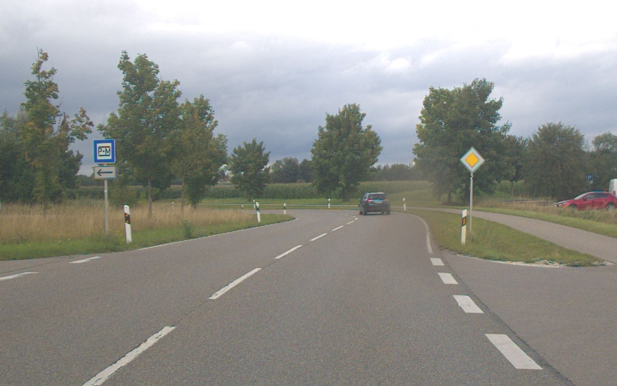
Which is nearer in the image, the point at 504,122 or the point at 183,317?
the point at 183,317

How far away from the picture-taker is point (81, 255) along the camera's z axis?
53.0ft

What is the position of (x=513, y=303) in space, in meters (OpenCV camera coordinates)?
(2.88, 1.48, 10.04)

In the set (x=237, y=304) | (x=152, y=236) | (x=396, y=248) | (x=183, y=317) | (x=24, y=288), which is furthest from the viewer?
(x=152, y=236)

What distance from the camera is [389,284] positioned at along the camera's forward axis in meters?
11.7

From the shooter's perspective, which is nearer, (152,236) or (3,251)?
(3,251)

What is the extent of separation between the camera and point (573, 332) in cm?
792

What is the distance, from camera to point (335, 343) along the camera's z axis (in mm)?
7169

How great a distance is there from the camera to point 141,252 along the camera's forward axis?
55.2 ft

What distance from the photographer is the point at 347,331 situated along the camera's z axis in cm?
773

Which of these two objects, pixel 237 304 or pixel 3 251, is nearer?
pixel 237 304

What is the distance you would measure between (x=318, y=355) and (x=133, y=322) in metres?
2.43

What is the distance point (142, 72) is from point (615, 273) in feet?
80.7

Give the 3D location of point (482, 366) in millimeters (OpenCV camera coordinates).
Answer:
(1552, 1465, 6380)

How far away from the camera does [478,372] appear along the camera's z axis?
20.3 feet

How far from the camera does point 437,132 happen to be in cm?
6656

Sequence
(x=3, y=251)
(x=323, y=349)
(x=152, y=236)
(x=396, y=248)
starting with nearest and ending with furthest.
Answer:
1. (x=323, y=349)
2. (x=3, y=251)
3. (x=396, y=248)
4. (x=152, y=236)

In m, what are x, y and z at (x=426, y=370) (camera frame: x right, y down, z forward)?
(1.01, 1.46, 6.20)

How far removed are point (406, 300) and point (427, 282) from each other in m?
2.10

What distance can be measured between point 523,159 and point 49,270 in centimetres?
7025

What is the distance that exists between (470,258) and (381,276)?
4734 millimetres

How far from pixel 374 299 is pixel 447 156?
56.3 meters

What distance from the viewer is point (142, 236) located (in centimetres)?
2332
